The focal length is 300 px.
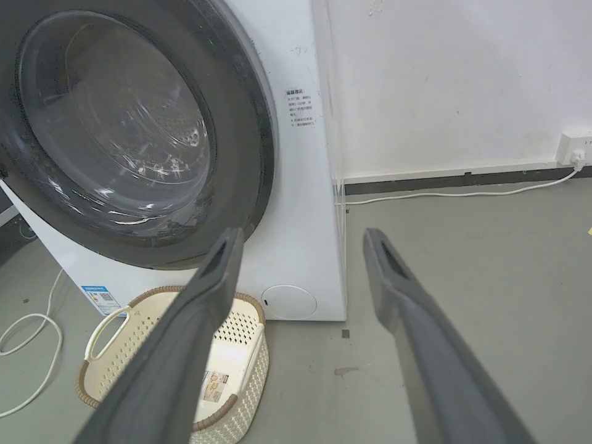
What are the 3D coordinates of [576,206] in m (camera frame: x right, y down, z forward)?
(0.780, -0.044, 0.818)

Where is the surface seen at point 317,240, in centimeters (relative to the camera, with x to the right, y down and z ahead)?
(3.6, 3.1, 50.8)

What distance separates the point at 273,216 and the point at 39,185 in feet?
1.296

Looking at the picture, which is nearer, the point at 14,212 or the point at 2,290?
the point at 2,290

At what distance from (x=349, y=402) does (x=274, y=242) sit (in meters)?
0.317

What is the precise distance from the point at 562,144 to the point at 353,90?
642 mm

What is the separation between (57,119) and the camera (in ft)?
1.550

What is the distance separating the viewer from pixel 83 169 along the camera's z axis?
517 mm

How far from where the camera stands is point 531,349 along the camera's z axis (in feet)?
1.796

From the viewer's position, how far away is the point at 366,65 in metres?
0.820

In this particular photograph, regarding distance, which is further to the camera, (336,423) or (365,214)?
(365,214)

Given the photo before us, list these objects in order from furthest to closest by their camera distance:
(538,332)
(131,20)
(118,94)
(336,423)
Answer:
(538,332) → (336,423) → (118,94) → (131,20)

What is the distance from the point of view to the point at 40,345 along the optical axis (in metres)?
0.753

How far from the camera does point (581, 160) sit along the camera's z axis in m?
0.845

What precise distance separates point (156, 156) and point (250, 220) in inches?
8.00

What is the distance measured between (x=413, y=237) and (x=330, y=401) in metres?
0.490

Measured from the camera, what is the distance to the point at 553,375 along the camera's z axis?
1.661ft

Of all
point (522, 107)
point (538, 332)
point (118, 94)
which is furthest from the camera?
point (522, 107)

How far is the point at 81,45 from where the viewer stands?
1.304 feet

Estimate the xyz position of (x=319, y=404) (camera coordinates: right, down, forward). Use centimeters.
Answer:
(4.1, 32.9, 54.1)

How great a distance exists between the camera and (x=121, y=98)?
0.451 m

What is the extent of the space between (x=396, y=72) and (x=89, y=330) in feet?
3.486

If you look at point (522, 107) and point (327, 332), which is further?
point (522, 107)
